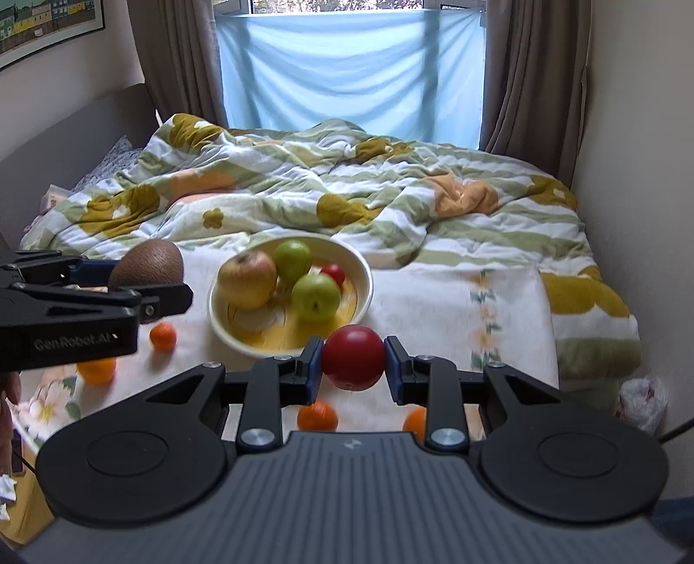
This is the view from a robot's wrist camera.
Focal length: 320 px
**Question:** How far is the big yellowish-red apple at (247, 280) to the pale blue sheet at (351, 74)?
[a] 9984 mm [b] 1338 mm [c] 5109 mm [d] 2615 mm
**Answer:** b

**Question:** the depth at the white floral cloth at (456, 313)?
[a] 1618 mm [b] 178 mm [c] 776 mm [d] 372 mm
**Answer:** d

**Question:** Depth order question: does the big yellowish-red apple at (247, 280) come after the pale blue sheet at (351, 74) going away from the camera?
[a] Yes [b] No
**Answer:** b

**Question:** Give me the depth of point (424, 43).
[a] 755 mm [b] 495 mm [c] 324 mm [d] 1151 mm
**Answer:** d

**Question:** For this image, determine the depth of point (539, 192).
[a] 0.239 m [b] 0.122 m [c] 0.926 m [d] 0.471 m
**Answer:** c

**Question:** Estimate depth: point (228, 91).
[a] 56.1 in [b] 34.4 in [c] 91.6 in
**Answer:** a

